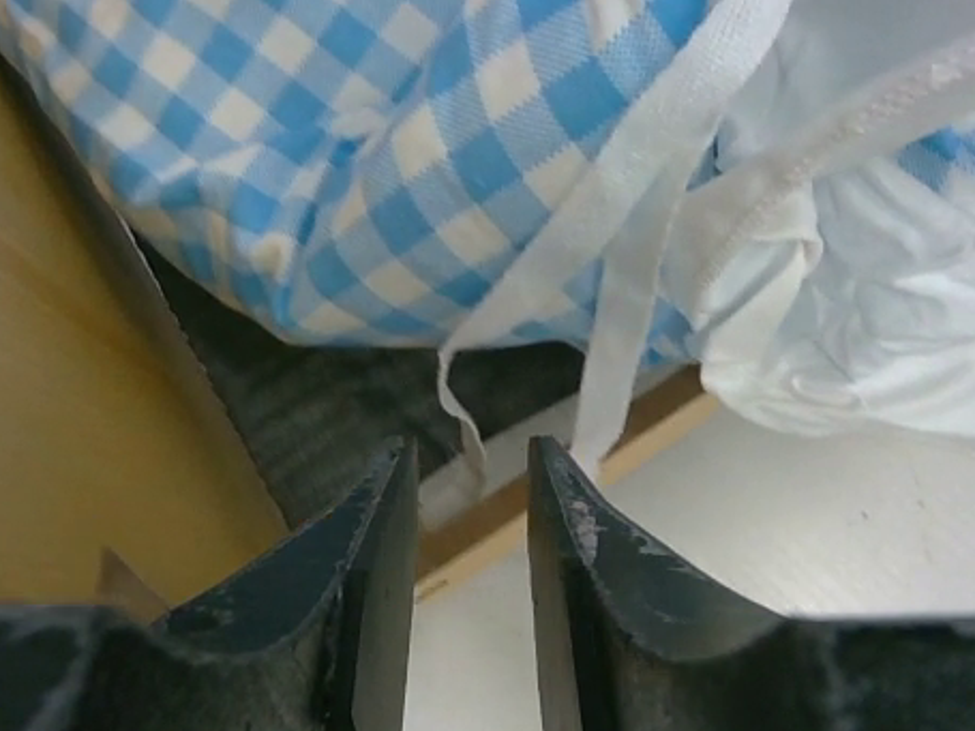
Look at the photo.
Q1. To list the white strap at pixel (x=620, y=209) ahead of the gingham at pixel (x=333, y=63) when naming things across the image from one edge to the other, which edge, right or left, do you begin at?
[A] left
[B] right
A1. B

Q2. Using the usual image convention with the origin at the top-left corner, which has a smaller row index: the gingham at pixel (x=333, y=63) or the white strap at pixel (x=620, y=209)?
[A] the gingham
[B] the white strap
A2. A

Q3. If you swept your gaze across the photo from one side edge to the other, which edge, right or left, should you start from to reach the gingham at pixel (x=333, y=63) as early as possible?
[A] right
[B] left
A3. B

